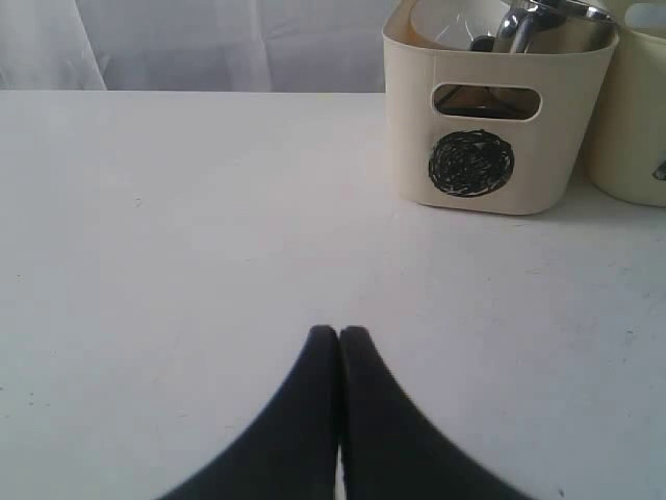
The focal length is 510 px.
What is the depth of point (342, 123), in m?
0.623
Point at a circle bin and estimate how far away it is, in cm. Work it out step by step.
Pixel: (501, 166)
Edge pixels: (386, 96), (585, 130)
Apparent size = sqrt((585 - 386)^2 + (130 - 96)^2) = 202 px
Real size ≈ 15.7 cm
Depth = focal length * real size / apparent size = 510 * 15.7 / 202 = 39.6 cm
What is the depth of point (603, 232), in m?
0.426
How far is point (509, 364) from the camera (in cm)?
31.9
